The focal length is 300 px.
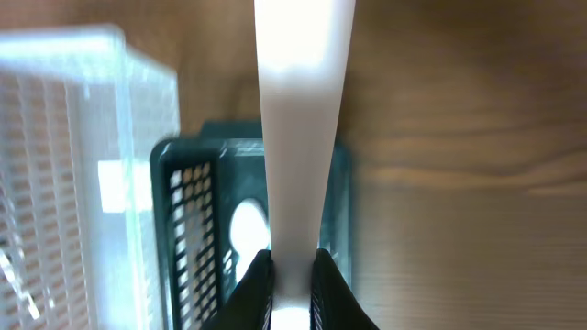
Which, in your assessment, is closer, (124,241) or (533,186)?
(533,186)

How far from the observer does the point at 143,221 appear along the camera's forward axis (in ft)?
0.952

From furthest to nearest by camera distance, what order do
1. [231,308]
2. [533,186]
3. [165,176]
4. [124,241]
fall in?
1. [124,241]
2. [533,186]
3. [165,176]
4. [231,308]

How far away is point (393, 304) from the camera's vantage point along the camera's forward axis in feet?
0.900

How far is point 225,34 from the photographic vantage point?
263 millimetres

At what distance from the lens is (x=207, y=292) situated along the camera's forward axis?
0.851ft

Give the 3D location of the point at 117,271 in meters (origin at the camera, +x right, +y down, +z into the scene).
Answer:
(-0.176, 0.110, 0.300)

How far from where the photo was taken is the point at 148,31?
0.887 feet

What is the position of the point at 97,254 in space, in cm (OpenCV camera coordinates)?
(-19.7, 9.3, 30.1)

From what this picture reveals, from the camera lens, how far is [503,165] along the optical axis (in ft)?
0.821

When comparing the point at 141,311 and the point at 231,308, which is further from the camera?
the point at 141,311

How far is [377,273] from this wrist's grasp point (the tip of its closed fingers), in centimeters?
20.6

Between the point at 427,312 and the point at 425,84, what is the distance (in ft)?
0.672

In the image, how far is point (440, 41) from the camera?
0.804ft

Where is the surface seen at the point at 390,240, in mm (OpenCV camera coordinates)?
(90, 69, 268)

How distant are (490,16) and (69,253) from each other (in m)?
0.448

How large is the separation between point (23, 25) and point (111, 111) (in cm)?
11.8

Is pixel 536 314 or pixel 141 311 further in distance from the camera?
pixel 141 311

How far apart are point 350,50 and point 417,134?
0.301 ft

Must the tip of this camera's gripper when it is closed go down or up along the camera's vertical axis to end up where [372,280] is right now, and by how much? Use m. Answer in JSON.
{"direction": "down", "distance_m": 0.073}

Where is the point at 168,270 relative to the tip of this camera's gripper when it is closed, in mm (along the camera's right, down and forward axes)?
(-85, 40, 112)

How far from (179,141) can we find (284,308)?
5.79 inches

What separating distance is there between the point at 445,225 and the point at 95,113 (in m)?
0.341

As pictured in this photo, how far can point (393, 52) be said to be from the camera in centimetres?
25.0

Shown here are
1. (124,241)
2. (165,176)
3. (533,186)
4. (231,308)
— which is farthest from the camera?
(124,241)

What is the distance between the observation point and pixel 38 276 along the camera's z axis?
0.306 m

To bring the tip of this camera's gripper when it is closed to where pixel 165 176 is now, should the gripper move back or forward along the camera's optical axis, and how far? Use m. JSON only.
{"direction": "forward", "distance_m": 0.109}
